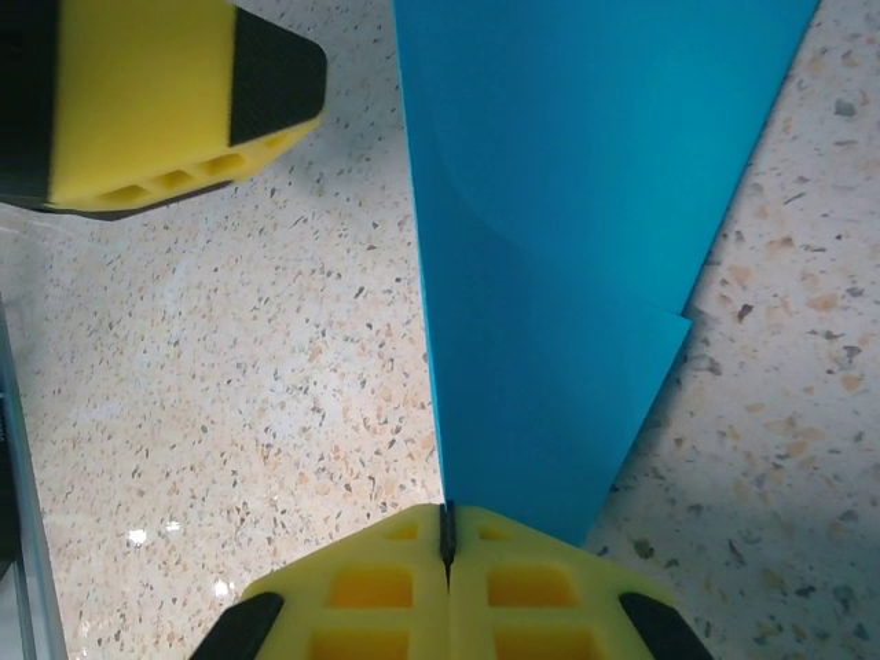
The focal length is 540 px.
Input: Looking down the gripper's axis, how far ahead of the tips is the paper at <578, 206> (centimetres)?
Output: 5.0 cm
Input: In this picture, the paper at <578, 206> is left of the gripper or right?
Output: right
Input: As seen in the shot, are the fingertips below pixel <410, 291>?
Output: yes
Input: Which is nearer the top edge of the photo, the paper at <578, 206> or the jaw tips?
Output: the paper at <578, 206>
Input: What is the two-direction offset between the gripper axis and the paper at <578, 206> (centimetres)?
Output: right by 2.8 cm / up by 4.5 cm
